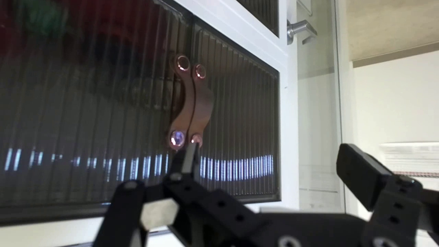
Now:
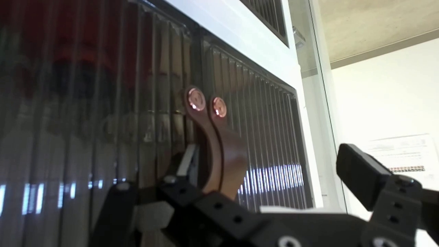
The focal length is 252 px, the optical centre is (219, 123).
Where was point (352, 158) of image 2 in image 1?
on the gripper
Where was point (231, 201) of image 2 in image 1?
on the gripper
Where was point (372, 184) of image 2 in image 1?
on the gripper
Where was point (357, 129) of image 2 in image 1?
[376, 130]
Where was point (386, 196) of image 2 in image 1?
on the gripper
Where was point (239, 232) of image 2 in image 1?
on the gripper
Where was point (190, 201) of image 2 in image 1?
on the gripper
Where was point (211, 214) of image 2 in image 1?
on the gripper
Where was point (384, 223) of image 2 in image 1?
on the gripper
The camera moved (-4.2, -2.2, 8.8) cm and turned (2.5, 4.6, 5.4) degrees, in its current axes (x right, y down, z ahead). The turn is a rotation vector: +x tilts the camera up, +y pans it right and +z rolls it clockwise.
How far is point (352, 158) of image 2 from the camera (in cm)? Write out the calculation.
Match in image 1: it moves with the camera, so can't triangulate
Estimated depth ≈ 14.4 cm
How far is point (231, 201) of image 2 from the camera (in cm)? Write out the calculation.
Match in image 1: it moves with the camera, so can't triangulate
Estimated depth ≈ 9.3 cm
